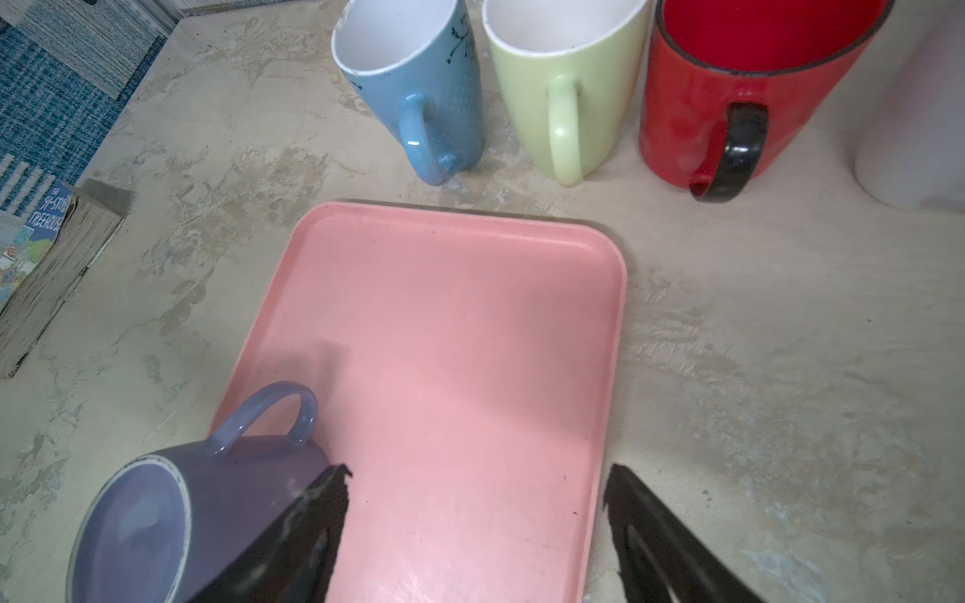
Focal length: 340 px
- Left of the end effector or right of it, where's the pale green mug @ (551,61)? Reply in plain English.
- With respect to the fingers, the pale green mug @ (551,61) is located on the right.
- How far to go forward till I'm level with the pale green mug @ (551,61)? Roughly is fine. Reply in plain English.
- Counting only the direction the gripper points, the pale green mug @ (551,61) is ahead of the jaw tips by 12 cm.
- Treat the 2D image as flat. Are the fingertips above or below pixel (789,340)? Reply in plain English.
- The fingertips appear below pixel (789,340) in the 2D image.
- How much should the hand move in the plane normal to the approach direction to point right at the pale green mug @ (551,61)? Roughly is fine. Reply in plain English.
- The sideways and vertical offset from the gripper's axis to the pale green mug @ (551,61) is 4 cm to the right and 11 cm up.
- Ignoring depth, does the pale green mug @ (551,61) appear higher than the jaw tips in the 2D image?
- Yes.
